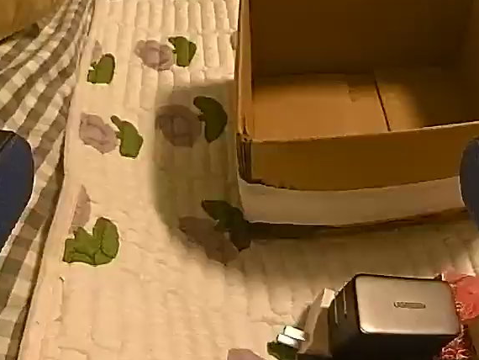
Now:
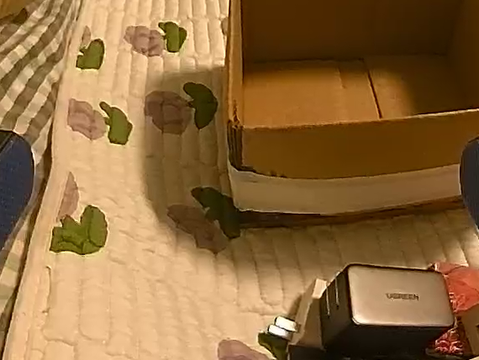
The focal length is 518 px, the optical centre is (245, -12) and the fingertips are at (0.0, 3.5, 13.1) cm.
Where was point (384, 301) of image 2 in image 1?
[391, 310]
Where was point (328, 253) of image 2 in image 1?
[337, 264]
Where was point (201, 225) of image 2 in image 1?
[211, 236]
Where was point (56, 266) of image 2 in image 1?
[69, 276]
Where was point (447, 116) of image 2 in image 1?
[454, 128]
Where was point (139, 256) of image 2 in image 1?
[150, 267]
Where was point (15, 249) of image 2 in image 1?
[28, 260]
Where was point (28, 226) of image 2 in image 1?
[40, 237]
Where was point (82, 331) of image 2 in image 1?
[95, 340]
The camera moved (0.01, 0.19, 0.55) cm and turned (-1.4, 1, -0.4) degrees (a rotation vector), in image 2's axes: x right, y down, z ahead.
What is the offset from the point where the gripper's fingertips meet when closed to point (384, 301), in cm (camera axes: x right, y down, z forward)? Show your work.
Same point in image 1: (391, 310)
Lens distortion: too large to triangulate
Depth ≈ 23.1 cm
Right of the camera ≈ 7.3 cm
Down from the camera ≈ 16.6 cm
From the fingertips = (right, down, depth) - fingertips = (7.3, 16.6, 23.1) - (0.0, 3.5, 13.1) = (7.3, 13.1, 10.0) cm
Is that point where the fingertips would close? no
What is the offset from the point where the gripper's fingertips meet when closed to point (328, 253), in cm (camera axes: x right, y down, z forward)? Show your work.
Same point in image 1: (337, 264)
Lens distortion: too large to triangulate
Depth ≈ 31.7 cm
Right of the camera ≈ 5.6 cm
Down from the camera ≈ 18.1 cm
From the fingertips = (right, down, depth) - fingertips = (5.6, 18.1, 31.7) - (0.0, 3.5, 13.1) = (5.6, 14.6, 18.6) cm
Is that point where the fingertips would close? no
